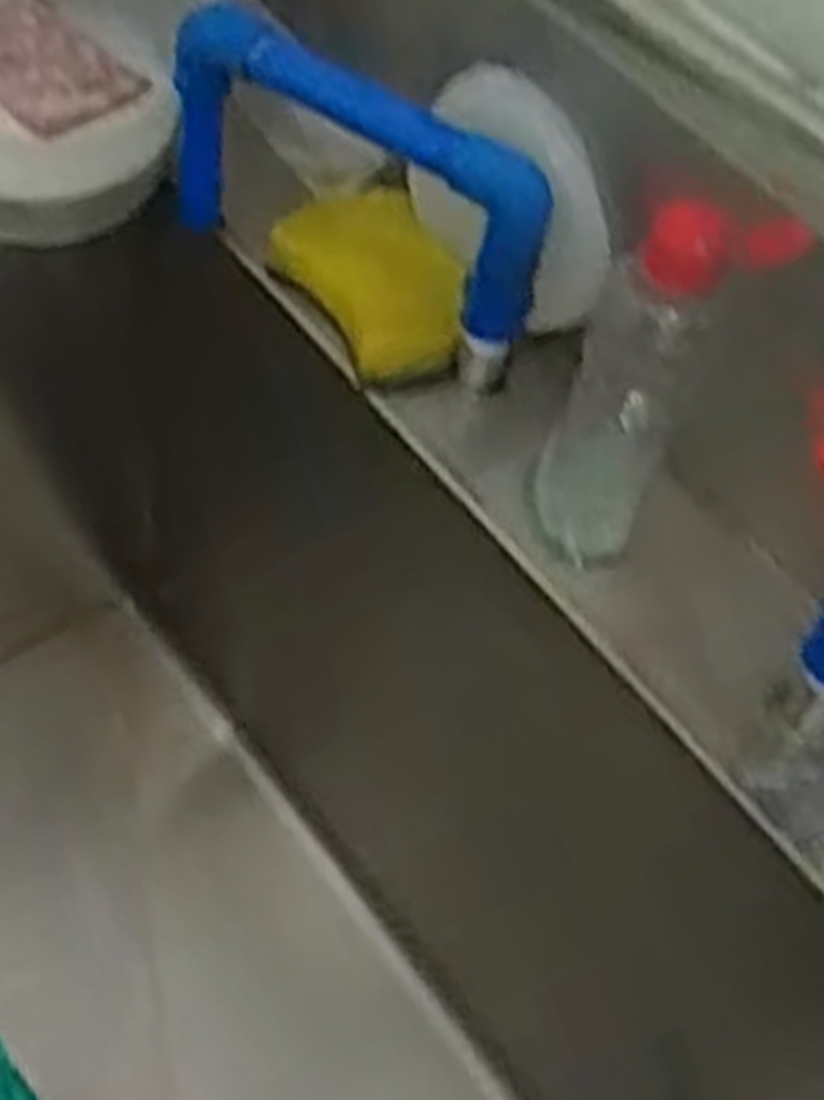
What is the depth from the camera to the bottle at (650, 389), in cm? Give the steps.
Opposite edges: (776, 217), (563, 558)
True size across the line of sight ≈ 15.0 cm
Size in pixels = √((776 − 563)² + (558 − 217)²) = 402 px
Focal length ≈ 1550 px
Depth = focal length × true size / size in pixels = 1550 × 15.0 / 402 = 57.8 cm
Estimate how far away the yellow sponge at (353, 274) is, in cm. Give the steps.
Opposite edges: (314, 197), (449, 370)
True size across the line of sight ≈ 9.8 cm
Size in pixels = √((449 − 314)² + (370 − 197)²) = 219 px
Depth = focal length × true size / size in pixels = 1550 × 9.8 / 219 = 69.4 cm
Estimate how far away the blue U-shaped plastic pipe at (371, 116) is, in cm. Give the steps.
Opposite edges: (174, 84), (546, 232)
True size across the line of sight ≈ 17.0 cm
Size in pixels = √((546 − 174)² + (232 − 84)²) = 400 px
Depth = focal length × true size / size in pixels = 1550 × 17.0 / 400 = 65.9 cm
